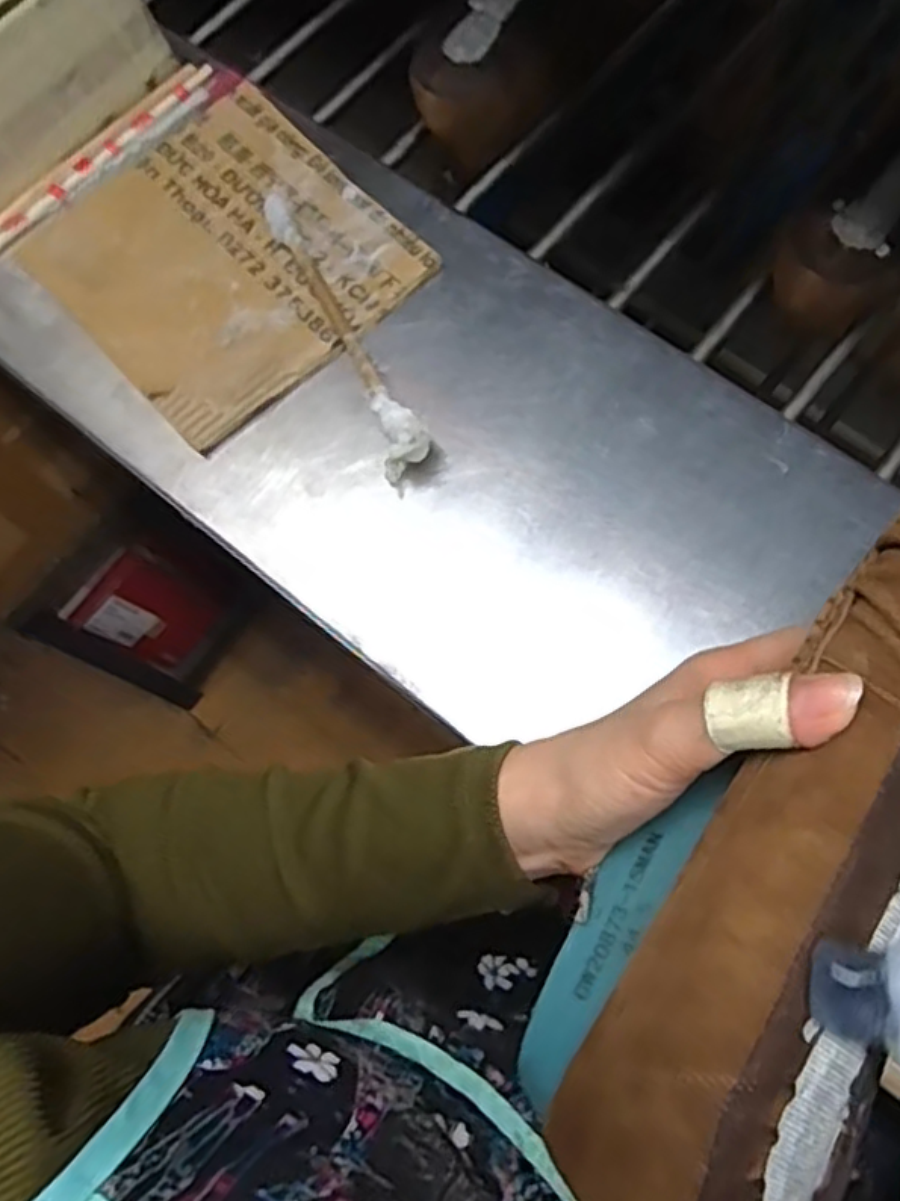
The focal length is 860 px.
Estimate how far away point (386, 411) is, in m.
0.452
